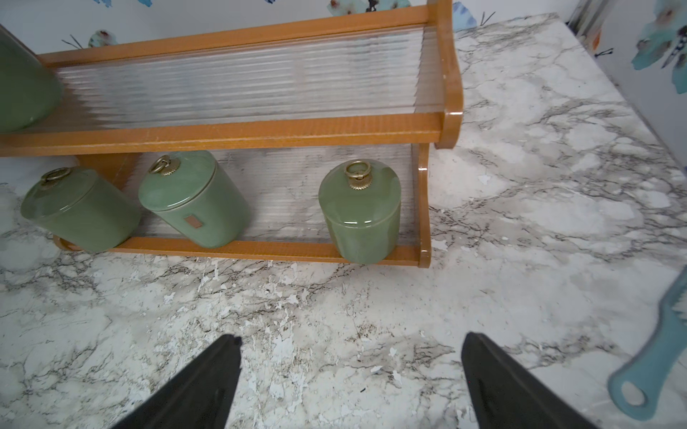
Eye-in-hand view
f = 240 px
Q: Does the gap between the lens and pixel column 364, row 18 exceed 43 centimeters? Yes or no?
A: No
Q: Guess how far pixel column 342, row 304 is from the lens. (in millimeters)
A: 271 millimeters
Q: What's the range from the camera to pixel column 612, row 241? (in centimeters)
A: 25.9 centimeters
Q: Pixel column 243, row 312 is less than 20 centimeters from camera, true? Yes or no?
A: No
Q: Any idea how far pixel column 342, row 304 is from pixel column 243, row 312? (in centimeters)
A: 11.8 centimeters
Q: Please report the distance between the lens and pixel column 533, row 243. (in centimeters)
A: 27.0 centimeters
